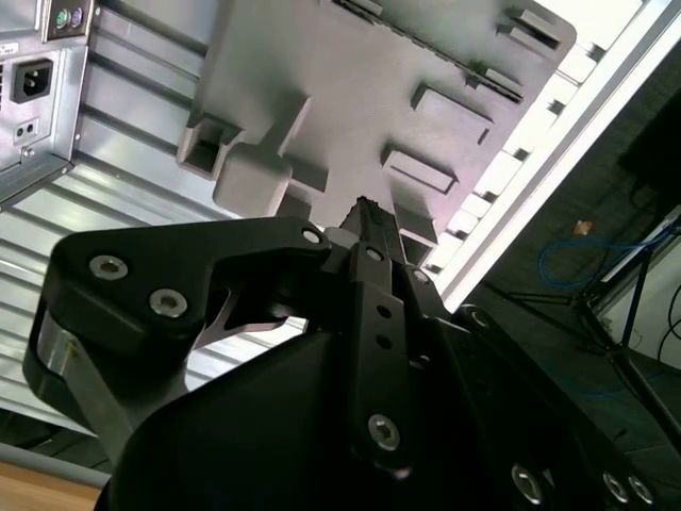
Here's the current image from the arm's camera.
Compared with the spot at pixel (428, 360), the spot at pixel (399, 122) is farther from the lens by 205 mm.
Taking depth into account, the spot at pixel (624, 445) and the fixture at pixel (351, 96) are 2139 mm apart.
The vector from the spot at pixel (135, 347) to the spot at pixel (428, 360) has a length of 63 mm.
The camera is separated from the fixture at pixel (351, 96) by 295 mm.
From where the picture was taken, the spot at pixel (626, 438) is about 1758 mm away.
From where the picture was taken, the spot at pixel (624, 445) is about 1786 mm away.
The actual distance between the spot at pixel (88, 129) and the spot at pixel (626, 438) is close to 2193 mm.
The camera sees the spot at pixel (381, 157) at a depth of 317 mm.
